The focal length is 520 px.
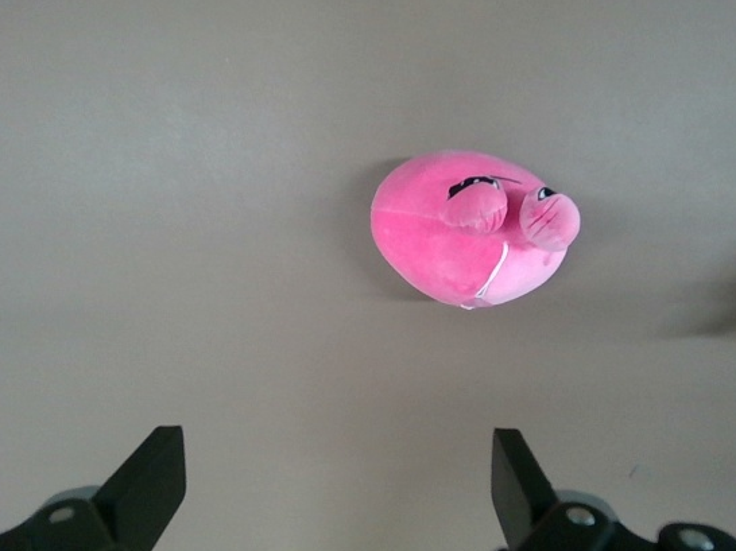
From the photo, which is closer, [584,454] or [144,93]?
[144,93]

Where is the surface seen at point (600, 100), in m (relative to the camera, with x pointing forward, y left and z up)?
(0.564, -0.255, 0.192)

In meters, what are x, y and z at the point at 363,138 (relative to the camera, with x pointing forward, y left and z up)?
(0.567, 0.005, 0.150)

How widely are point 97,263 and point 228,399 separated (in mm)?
215

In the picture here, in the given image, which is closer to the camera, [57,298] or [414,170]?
[414,170]

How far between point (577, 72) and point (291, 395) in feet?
1.593

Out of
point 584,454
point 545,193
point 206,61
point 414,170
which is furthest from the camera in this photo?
point 584,454

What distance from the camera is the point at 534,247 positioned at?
0.445m

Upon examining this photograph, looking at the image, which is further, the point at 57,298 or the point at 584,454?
the point at 584,454

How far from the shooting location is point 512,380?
2.032 feet

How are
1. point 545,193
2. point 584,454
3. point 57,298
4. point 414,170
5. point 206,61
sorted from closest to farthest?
point 545,193 → point 414,170 → point 206,61 → point 57,298 → point 584,454

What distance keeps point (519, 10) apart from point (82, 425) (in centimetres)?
68.4

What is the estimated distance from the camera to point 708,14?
550mm

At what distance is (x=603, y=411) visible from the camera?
2.061 feet

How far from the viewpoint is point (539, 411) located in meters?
0.627

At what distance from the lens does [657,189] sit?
0.582 metres

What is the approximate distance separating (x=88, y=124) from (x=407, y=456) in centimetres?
52.4

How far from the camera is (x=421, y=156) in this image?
501 millimetres

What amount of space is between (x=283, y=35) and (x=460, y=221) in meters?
0.306

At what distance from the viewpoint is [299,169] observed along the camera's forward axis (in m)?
0.572

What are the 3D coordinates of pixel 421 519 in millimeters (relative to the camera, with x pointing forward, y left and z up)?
(650, -66, -301)

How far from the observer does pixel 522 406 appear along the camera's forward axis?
2.051 ft

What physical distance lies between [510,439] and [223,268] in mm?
494
